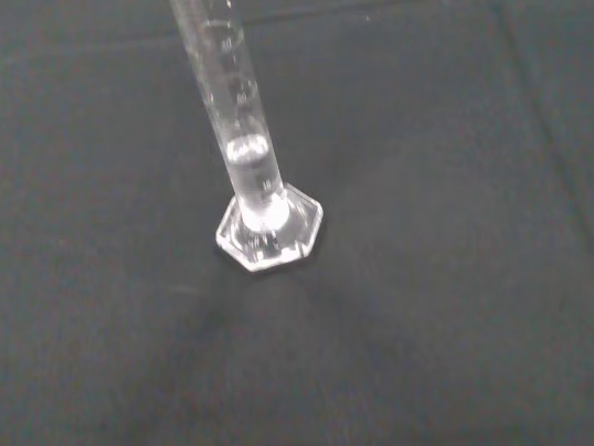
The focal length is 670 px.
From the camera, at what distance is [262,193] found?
1.181 ft

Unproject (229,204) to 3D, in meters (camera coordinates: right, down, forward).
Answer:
(-0.040, -0.011, 0.403)

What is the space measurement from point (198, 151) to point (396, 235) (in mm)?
152

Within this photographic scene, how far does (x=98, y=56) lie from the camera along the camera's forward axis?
1.781 feet

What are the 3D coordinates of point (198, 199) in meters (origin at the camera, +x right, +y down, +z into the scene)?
(-0.061, -0.015, 0.418)

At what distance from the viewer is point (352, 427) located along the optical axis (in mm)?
304

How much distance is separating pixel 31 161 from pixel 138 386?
207mm

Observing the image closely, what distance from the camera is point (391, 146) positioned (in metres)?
0.423

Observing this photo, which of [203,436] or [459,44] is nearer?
[203,436]

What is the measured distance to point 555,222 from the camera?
0.363 metres

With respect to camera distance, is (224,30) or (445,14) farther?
(445,14)

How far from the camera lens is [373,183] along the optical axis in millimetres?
404

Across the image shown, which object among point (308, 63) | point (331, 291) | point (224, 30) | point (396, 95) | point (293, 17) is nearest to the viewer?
point (224, 30)

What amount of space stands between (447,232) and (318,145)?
0.360 ft

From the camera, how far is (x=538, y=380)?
30.5cm

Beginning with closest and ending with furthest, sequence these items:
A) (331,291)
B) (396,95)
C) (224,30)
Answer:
(224,30) < (331,291) < (396,95)

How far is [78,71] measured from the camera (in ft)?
1.751

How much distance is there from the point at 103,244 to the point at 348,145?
16.2cm

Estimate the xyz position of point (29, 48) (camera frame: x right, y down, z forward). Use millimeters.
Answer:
(-220, -145, 568)

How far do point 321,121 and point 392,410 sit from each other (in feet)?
0.691

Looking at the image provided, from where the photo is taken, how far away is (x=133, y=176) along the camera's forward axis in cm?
44.2

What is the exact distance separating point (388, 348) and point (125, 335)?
0.138 metres

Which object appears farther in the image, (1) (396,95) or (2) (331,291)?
(1) (396,95)
